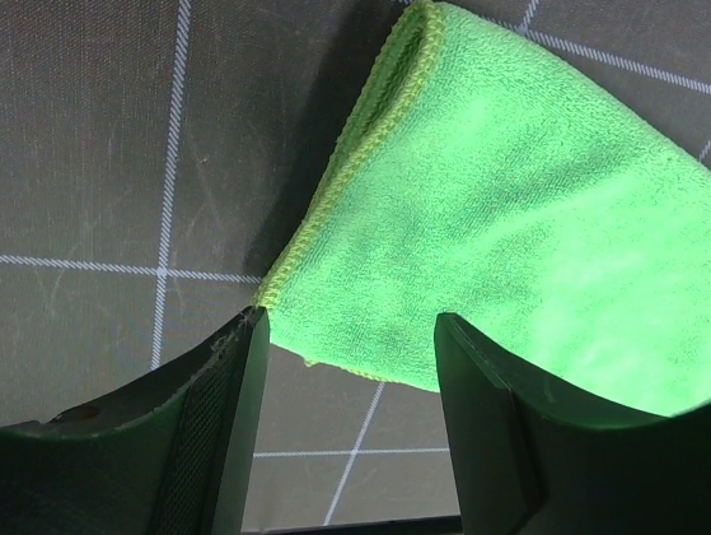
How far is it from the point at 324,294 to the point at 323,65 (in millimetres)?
78

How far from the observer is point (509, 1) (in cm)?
15.6

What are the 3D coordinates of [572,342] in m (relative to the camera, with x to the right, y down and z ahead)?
(0.101, 0.035, 0.231)

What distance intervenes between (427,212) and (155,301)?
0.355 feet

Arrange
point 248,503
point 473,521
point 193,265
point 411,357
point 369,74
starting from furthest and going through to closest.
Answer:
point 248,503 > point 411,357 > point 193,265 > point 369,74 > point 473,521

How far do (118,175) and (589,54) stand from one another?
0.165 meters

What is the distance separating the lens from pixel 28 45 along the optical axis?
0.448 ft

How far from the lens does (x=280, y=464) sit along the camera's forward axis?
0.869 ft

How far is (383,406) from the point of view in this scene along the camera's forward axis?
255 mm

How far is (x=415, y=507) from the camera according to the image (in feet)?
1.048

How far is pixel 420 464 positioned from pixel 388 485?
0.96 inches

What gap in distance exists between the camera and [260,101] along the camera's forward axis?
6.22 inches

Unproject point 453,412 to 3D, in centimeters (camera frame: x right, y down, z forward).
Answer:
(2.5, 3.7, 12.7)

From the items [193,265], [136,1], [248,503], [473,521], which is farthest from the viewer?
[248,503]

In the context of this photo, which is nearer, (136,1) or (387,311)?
(136,1)

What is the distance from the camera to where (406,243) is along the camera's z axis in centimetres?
18.3

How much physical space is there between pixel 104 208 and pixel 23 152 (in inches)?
1.09

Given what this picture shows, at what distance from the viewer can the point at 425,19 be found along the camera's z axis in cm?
14.1

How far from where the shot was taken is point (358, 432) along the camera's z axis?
26.3 cm

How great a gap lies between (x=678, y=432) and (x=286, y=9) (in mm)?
144

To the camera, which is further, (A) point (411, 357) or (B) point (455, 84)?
(A) point (411, 357)

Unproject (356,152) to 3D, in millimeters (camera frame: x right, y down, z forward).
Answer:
(0, -36, 156)

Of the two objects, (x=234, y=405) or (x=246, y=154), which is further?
(x=246, y=154)
